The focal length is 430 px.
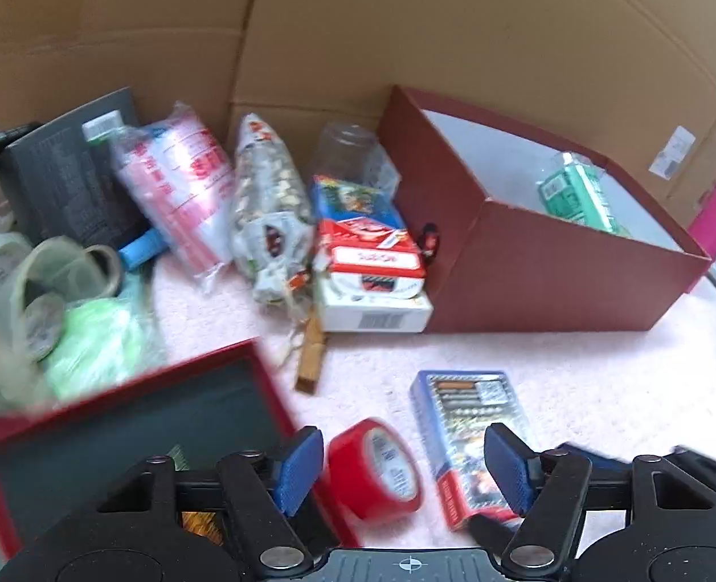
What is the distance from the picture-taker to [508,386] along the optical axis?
0.839 feet

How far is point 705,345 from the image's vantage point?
42.3 centimetres

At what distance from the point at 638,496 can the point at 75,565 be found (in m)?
0.11

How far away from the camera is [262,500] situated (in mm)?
77

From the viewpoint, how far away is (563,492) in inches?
2.86

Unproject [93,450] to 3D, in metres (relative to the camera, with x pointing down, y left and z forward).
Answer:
(0.076, 0.139, 0.176)

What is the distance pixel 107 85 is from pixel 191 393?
25.3 centimetres

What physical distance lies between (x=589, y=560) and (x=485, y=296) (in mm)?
246

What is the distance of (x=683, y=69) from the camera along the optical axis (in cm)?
40.5

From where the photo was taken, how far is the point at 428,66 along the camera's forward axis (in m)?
0.35

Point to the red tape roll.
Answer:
(375, 471)

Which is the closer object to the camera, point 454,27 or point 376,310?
point 376,310

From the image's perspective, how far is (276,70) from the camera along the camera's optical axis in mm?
316

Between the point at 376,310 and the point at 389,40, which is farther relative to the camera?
the point at 389,40

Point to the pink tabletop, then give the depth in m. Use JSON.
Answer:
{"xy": [588, 377], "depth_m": 0.312}

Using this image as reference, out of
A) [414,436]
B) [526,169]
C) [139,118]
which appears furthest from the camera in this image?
[526,169]

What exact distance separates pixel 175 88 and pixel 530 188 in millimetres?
395

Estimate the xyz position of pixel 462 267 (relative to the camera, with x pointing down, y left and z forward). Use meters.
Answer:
(-0.015, -0.064, 0.260)

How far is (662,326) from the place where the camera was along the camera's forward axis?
0.42 meters
